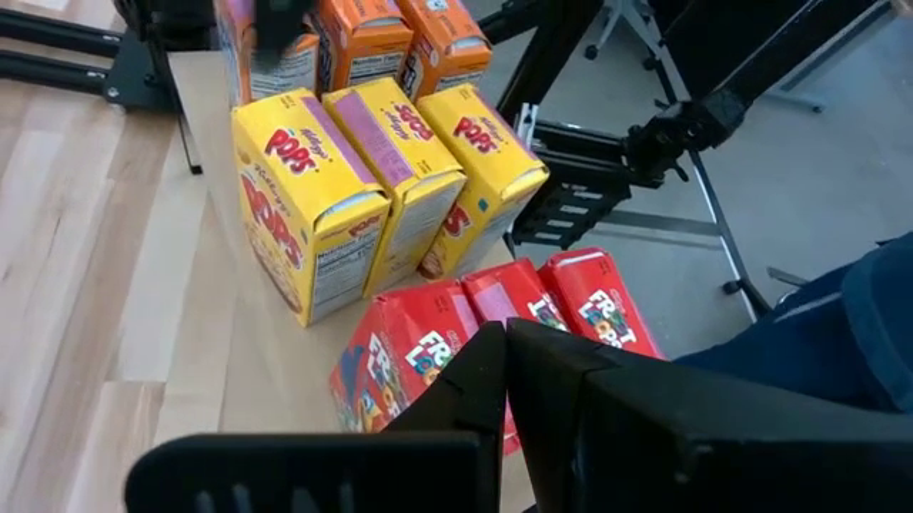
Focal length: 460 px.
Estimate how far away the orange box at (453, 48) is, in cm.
28.5
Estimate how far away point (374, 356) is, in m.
0.204
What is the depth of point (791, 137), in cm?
272.9
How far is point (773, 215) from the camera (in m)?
2.264
